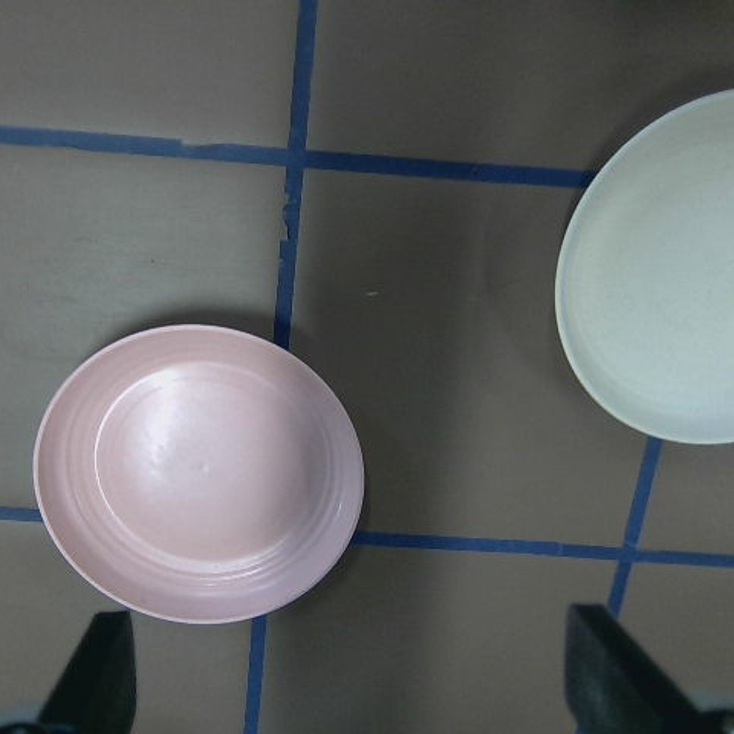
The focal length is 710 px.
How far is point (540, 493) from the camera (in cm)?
46.3
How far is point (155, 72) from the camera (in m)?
0.387
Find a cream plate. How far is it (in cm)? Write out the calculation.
Pixel: (676, 268)
Opposite edges: (665, 113), (665, 439)
Apparent size = 439 - 113 = 326 px
Actual size ≈ 18.5 cm
Distance = focal length × actual size / apparent size = 710 × 18.5 / 326 = 40.3 cm
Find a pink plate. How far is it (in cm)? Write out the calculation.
Pixel: (198, 476)
Opposite edges: (34, 474), (363, 474)
Apparent size = 363 - 34 = 329 px
Actual size ≈ 20.3 cm
Distance = focal length × actual size / apparent size = 710 × 20.3 / 329 = 43.8 cm
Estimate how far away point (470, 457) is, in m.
0.456
